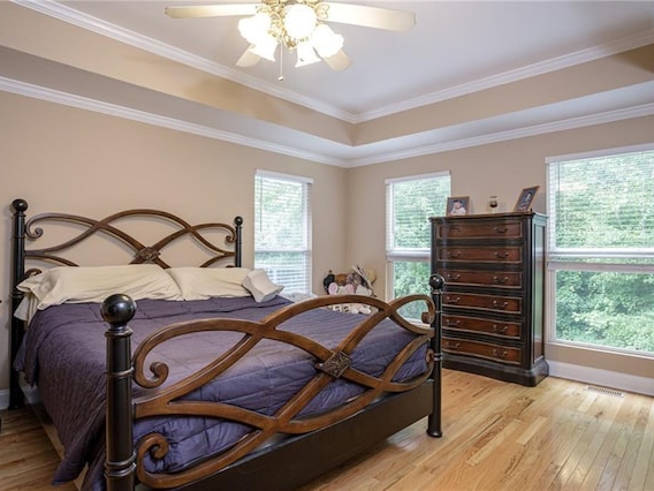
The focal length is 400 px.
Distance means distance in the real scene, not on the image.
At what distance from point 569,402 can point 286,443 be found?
257cm

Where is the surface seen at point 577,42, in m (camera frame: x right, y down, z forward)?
(1.84, -1.50, 2.96)

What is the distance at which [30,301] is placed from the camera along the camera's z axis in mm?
2735

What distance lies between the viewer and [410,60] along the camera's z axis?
3.26m

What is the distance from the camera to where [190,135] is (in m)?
3.86

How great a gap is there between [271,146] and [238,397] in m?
3.50

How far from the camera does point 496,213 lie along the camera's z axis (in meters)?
3.67

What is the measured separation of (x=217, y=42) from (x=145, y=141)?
3.83ft

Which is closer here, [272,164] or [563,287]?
[563,287]

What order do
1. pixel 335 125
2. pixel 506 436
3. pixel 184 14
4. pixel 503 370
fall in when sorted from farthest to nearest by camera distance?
pixel 335 125 > pixel 503 370 > pixel 506 436 > pixel 184 14

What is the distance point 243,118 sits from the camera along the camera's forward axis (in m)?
3.60

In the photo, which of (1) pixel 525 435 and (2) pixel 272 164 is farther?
(2) pixel 272 164

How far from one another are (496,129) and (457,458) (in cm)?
306

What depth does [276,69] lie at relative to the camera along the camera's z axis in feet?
11.2

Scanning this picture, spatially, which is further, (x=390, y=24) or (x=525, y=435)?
(x=525, y=435)

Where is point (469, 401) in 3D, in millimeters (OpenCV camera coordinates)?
(1117, 1227, 3153)

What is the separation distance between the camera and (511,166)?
4.08 metres

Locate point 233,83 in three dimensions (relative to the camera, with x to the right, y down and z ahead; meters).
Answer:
(-0.82, -1.41, 3.46)

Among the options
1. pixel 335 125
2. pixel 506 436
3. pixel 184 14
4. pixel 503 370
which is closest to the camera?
pixel 184 14

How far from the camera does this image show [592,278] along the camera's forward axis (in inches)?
146

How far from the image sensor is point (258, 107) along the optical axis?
144 inches

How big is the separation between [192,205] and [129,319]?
2.89 meters

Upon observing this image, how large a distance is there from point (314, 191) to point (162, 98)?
2.32 meters
